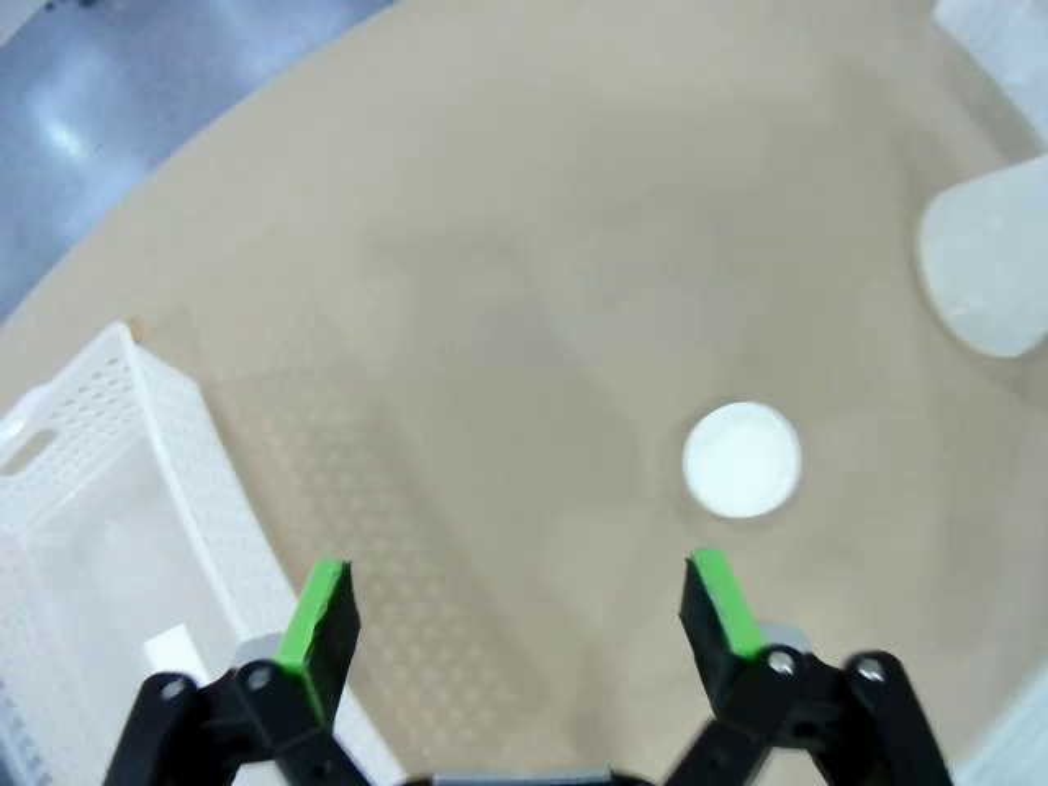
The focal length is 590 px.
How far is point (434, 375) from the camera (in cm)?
28.8
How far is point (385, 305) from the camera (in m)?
0.295
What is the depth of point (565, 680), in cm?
26.0
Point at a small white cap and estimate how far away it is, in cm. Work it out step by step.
Position in the image: (740, 457)
Opposite edges: (742, 403), (742, 516)
Apparent size = 516 - 403 = 113 px
Actual size: about 5.4 cm
Distance from the camera = focal length * actual size / apparent size = 590 * 5.4 / 113 = 28.2 cm
